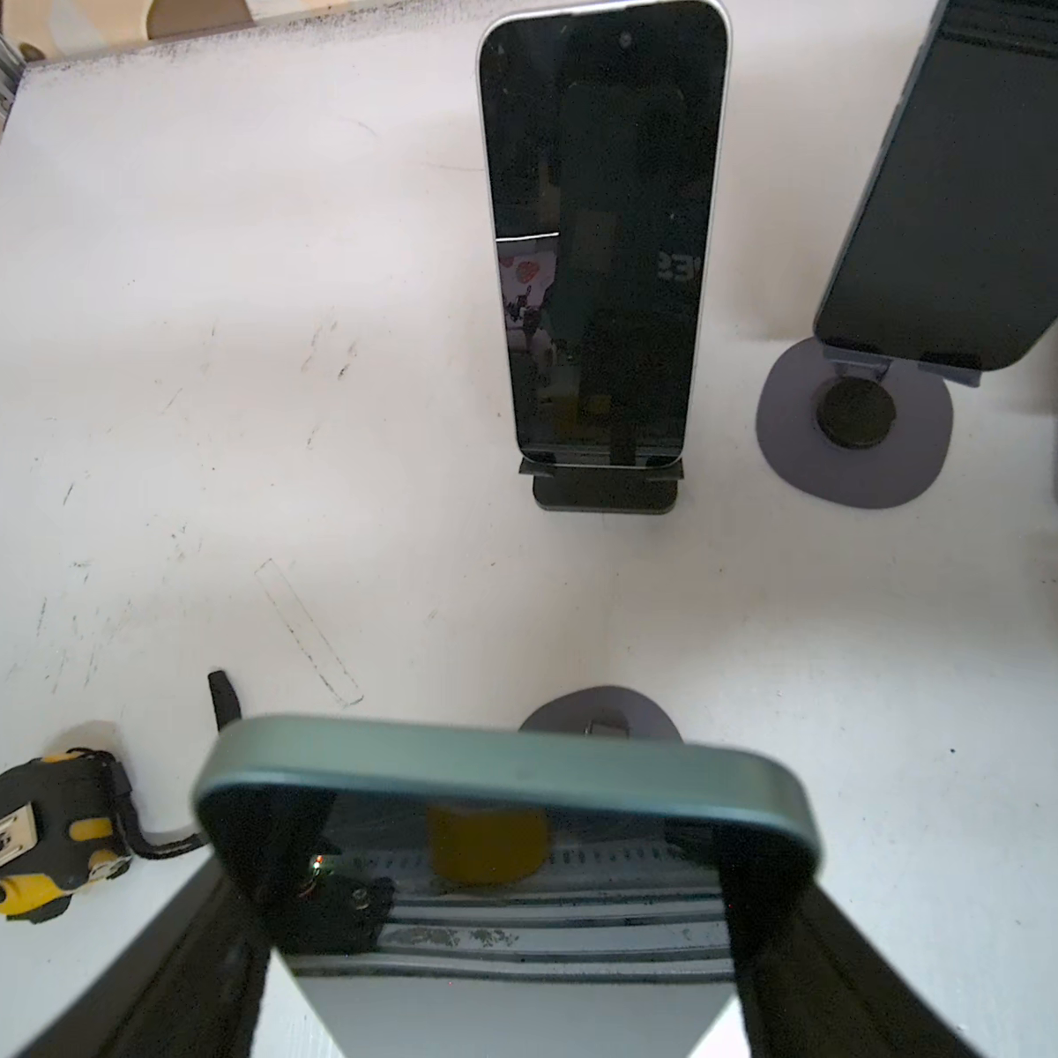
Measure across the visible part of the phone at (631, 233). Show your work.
Real size ≈ 6.8 cm
Edges: (495, 233), (708, 233)
Apparent size = 708 − 495 = 213 px
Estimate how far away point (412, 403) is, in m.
0.330
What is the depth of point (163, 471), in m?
0.350
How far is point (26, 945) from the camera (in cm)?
29.0
